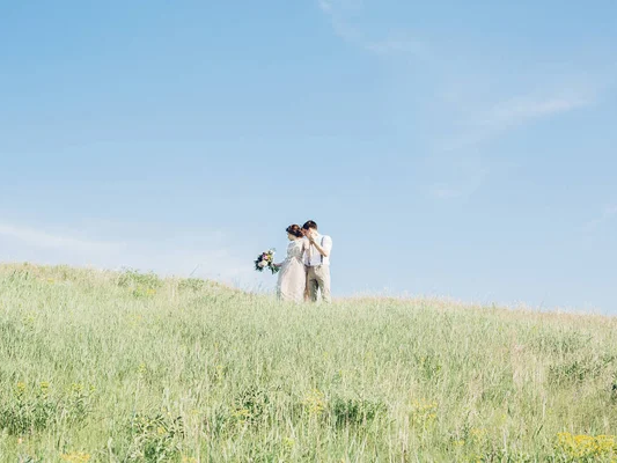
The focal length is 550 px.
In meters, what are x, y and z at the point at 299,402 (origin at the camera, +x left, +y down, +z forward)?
(0.08, 1.54, 4.94)

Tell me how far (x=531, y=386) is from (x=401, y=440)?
2.85 m

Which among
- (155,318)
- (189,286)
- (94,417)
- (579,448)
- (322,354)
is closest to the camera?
(579,448)

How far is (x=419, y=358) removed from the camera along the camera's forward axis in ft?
23.7

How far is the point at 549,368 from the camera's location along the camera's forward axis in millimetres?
7588

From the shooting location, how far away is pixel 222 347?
7.09 meters

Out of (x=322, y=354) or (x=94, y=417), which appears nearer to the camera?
(x=94, y=417)

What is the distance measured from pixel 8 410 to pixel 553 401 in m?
5.42

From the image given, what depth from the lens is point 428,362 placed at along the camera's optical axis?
6990mm

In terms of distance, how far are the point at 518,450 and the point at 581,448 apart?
1.64 ft

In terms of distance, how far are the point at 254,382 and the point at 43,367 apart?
223cm

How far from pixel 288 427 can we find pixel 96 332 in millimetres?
4111

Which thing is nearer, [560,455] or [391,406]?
[560,455]

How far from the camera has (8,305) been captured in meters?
9.08

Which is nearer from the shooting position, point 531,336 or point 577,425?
point 577,425

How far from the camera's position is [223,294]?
1362cm

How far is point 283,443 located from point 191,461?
71 cm

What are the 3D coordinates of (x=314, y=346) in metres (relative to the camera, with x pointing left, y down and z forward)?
(-0.08, 1.56, 7.43)

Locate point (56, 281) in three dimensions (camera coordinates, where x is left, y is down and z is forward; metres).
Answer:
(7.24, 1.45, 15.60)

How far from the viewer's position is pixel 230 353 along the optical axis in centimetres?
679

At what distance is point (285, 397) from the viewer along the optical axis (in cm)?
499

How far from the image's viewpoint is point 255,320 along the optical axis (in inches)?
355

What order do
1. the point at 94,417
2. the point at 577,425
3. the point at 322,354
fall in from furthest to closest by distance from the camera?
the point at 322,354
the point at 577,425
the point at 94,417
